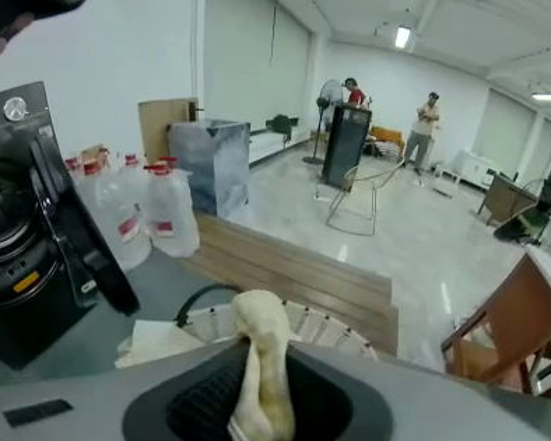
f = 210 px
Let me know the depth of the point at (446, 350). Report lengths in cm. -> 93.4 cm
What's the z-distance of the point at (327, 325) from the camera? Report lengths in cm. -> 35.0 cm
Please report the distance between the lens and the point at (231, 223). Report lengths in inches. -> 64.2 in
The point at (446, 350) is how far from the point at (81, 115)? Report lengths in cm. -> 264.5 cm
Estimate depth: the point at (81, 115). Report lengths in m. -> 0.973 m
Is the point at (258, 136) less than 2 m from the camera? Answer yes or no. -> no
